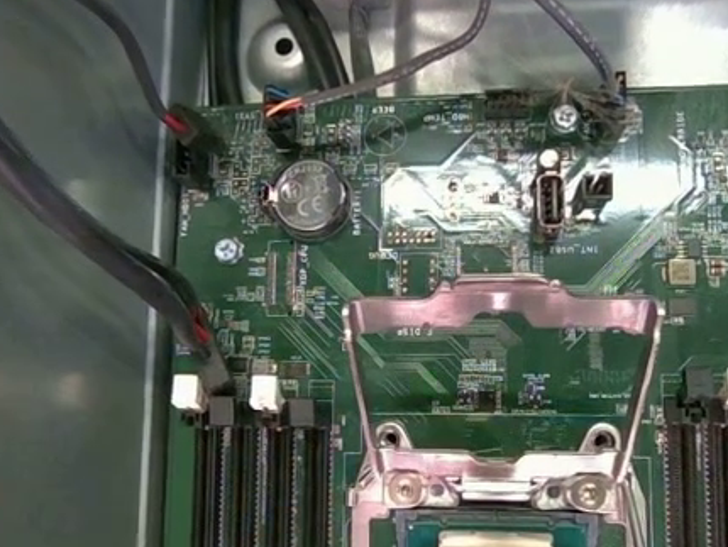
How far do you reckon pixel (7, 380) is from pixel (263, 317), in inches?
Roughly 2.8 inches

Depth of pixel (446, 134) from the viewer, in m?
Roughly 0.191 meters

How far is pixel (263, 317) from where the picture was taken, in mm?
Roughly 190 millimeters

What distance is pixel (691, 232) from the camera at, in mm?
Roughly 174 millimeters

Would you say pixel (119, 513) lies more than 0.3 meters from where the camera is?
No

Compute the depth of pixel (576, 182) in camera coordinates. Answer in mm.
Roughly 181 millimeters

